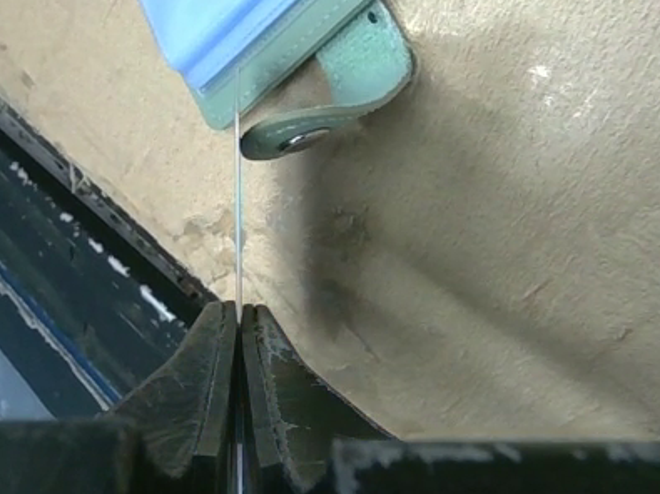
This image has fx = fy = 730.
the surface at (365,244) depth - 17.8 centimeters
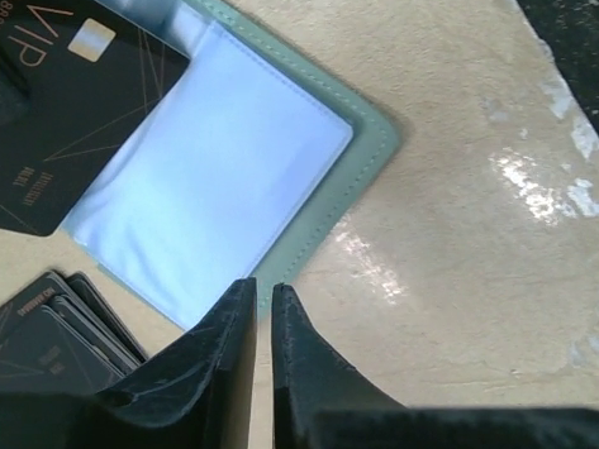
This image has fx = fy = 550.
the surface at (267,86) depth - 15.3 centimeters
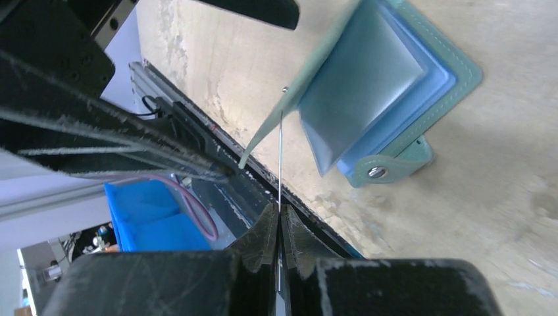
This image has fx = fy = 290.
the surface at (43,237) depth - 85.0 centimeters
